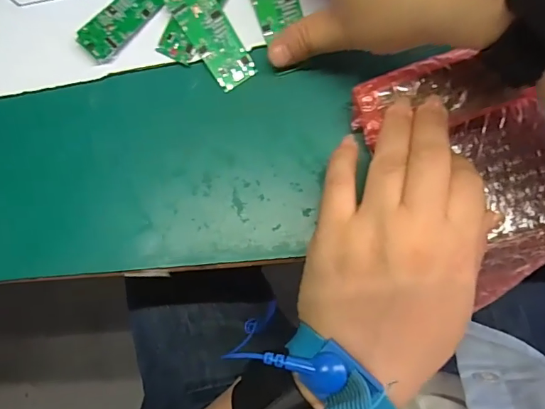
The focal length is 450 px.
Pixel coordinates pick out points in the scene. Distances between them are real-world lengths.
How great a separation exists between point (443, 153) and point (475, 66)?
0.202 ft

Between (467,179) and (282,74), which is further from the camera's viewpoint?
(282,74)

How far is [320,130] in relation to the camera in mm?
274

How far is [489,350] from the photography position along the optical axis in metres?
0.285

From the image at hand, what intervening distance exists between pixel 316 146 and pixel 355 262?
0.297 ft

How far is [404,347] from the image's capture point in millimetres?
203

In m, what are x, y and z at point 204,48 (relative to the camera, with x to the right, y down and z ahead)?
(-0.043, -0.098, 0.281)

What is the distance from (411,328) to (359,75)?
0.152 metres

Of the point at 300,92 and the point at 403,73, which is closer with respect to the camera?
the point at 403,73

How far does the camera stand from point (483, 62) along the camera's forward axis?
24.3 centimetres

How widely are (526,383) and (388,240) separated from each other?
0.396 feet

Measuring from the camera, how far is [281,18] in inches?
11.10

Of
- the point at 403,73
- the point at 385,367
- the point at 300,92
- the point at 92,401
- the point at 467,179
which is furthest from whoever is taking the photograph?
the point at 92,401

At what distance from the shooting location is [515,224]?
25.6cm

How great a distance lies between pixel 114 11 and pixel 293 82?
125 millimetres

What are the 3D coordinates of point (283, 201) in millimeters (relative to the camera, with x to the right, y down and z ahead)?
(6, -2, 270)

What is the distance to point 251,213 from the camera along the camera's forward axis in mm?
269

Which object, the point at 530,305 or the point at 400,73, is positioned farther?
the point at 530,305

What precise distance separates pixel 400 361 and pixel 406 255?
48 millimetres

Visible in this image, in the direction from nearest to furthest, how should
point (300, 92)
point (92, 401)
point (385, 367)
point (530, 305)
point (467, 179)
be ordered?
point (385, 367) → point (467, 179) → point (300, 92) → point (530, 305) → point (92, 401)

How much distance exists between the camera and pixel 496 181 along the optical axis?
0.261 m

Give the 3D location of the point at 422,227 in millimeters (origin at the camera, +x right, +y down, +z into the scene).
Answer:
(65, 10, 202)

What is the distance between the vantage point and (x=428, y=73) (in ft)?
0.804
